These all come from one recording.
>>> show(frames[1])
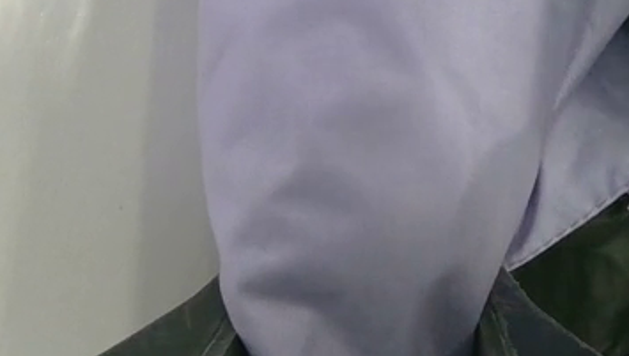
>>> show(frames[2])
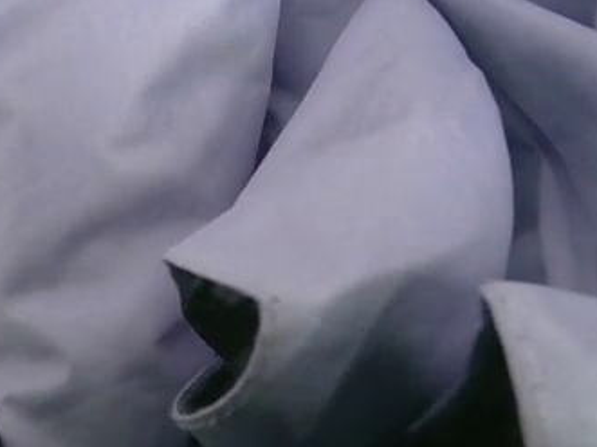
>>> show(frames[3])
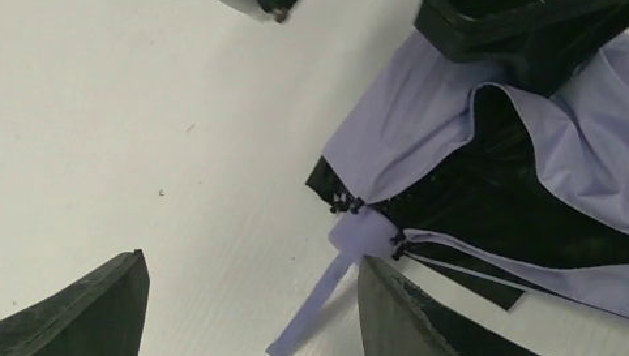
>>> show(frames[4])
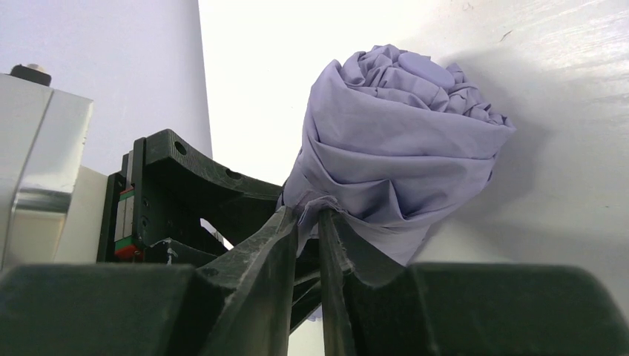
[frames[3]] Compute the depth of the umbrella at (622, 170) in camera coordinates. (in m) 0.235 m
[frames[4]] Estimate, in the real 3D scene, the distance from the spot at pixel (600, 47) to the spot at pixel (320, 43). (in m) 0.177 m
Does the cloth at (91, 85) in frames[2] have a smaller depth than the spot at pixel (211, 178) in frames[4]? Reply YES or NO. YES
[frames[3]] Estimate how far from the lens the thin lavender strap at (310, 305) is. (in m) 0.287 m
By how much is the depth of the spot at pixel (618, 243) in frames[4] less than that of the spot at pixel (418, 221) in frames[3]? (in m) 0.175 m
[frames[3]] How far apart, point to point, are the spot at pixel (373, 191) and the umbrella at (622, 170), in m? 0.099 m
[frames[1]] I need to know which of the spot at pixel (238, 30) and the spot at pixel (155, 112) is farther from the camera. the spot at pixel (155, 112)
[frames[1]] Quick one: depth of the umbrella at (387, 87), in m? 0.101 m
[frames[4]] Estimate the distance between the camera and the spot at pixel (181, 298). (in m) 0.033 m
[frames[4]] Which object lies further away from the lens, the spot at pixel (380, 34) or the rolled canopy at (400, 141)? the spot at pixel (380, 34)
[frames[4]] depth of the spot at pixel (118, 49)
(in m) 0.623 m
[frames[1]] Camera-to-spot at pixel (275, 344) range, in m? 0.102 m
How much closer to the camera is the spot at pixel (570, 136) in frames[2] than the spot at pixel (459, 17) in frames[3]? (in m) 0.029 m
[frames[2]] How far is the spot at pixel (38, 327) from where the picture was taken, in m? 0.086 m
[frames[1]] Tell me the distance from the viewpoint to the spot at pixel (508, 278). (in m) 0.115 m
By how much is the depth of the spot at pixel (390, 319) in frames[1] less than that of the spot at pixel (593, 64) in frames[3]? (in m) 0.148 m
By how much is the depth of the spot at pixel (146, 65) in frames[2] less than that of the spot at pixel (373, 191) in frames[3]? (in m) 0.152 m
